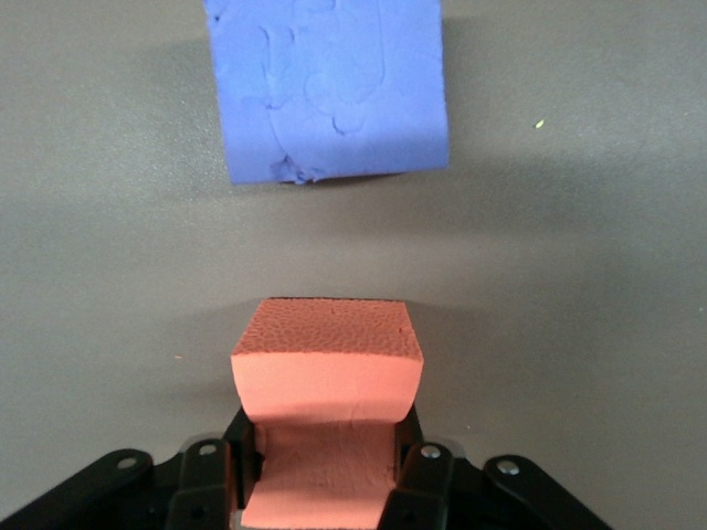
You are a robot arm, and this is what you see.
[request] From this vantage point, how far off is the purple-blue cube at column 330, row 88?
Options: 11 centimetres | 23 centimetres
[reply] 11 centimetres
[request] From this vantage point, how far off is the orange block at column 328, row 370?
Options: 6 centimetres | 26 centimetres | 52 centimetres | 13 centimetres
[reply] 13 centimetres
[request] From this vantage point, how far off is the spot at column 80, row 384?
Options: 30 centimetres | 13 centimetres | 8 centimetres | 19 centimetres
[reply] 19 centimetres
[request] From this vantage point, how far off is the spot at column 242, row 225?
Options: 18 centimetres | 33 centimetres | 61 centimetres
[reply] 18 centimetres
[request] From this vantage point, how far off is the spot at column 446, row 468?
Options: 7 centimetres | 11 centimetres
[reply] 11 centimetres
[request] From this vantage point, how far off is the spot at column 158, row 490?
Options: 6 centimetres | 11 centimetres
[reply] 11 centimetres
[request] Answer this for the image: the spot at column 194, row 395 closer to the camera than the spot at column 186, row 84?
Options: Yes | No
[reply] No
